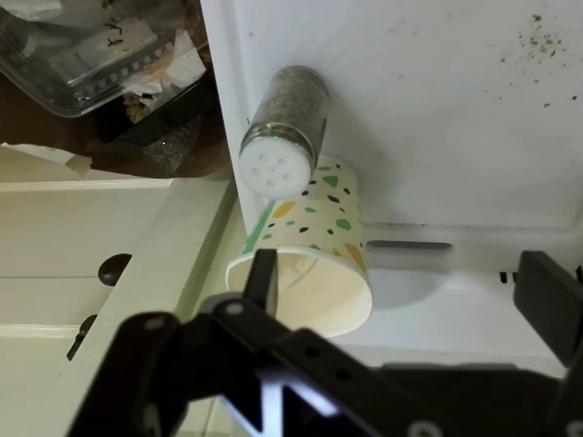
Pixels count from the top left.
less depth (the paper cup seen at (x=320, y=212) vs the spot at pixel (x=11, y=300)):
The paper cup seen at (x=320, y=212)
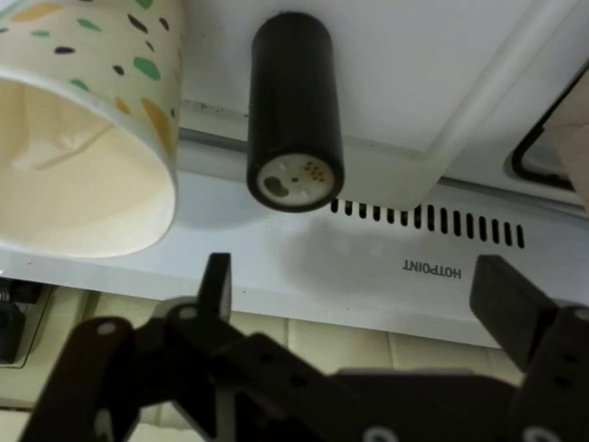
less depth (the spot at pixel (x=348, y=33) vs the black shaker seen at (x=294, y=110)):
The black shaker seen at (x=294, y=110)
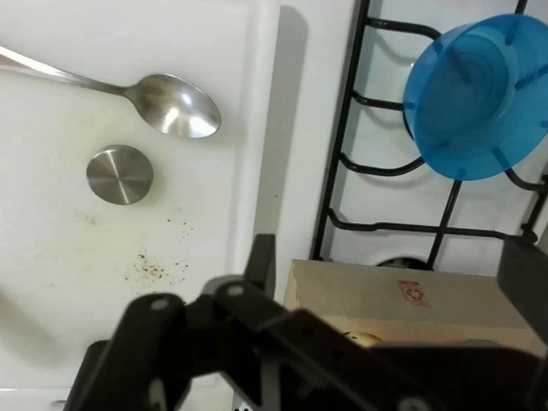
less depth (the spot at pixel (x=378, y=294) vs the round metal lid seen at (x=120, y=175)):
The round metal lid seen at (x=120, y=175)
